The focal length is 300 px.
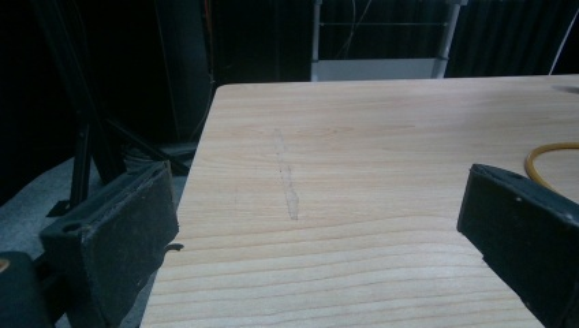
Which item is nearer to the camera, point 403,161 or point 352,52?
point 403,161

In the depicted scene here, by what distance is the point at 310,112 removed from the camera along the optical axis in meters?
0.377

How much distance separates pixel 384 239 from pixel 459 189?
9.1cm

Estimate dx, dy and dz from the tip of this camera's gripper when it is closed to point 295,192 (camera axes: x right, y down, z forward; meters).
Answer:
(-0.005, 0.014, 0.117)

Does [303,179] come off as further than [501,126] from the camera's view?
No

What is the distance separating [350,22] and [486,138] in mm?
1321

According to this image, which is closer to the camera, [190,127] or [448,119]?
[448,119]

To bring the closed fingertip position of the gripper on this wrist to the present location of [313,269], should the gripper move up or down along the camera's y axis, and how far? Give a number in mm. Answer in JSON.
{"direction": "down", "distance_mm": 52}

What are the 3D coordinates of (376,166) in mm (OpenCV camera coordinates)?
(77, 2, 264)

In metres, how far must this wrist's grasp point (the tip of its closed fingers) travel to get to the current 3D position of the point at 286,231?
0.089

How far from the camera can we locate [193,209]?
214 mm

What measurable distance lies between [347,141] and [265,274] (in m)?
0.179

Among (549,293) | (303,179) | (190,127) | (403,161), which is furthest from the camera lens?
(190,127)

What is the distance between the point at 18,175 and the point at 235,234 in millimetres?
1217

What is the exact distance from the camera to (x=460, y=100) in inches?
16.37

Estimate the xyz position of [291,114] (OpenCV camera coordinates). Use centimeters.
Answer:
(0.2, -6.3, 37.4)

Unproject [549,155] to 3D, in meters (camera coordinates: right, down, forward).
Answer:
(0.245, -0.009, 0.277)

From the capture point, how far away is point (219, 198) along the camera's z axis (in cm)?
22.4

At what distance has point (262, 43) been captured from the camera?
5.034ft

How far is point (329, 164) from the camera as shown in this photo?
266 mm

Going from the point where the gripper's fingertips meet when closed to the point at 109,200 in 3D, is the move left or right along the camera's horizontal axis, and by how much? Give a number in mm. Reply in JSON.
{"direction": "left", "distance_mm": 52}

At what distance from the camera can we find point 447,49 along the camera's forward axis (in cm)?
141.0

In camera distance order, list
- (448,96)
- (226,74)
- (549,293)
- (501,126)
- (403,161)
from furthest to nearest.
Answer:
(226,74) > (448,96) > (501,126) > (403,161) > (549,293)

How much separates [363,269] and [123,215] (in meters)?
0.136

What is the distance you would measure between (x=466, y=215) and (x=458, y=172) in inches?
7.77

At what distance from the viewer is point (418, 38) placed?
4.777 feet

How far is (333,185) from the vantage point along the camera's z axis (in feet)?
0.785
